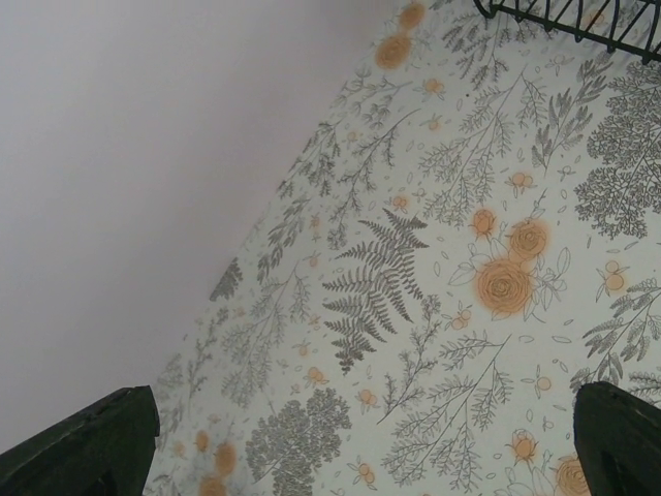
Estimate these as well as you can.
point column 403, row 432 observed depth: 37 centimetres
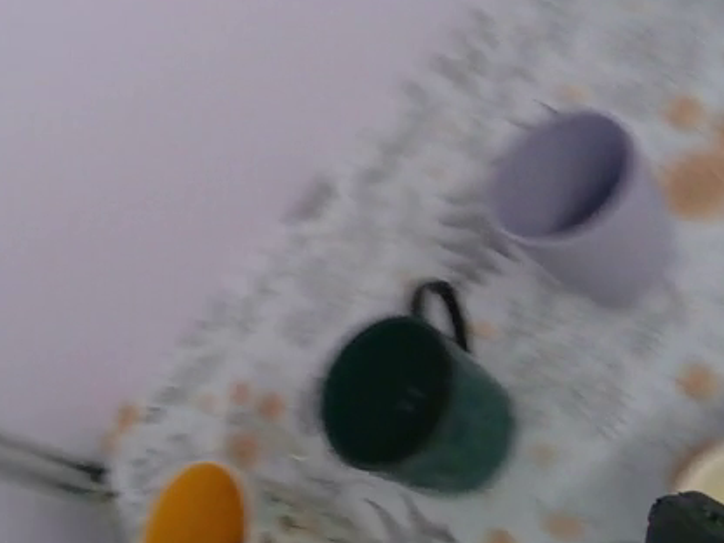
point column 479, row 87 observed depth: 60 centimetres
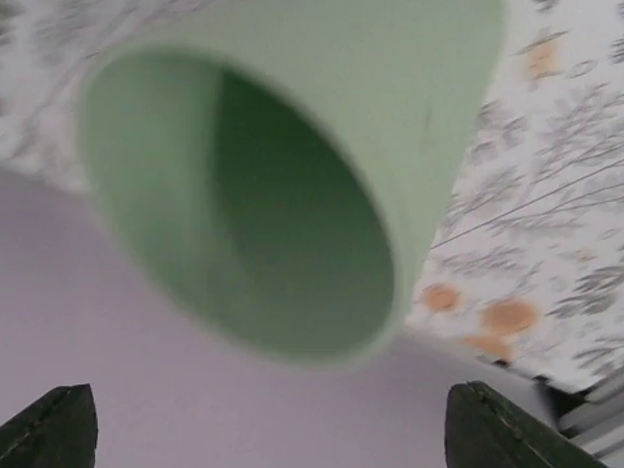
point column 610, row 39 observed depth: 21 centimetres
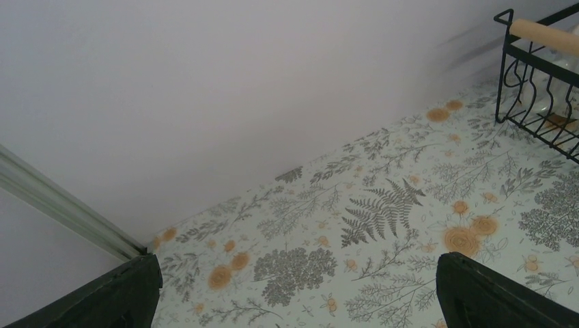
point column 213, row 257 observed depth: 51 centimetres
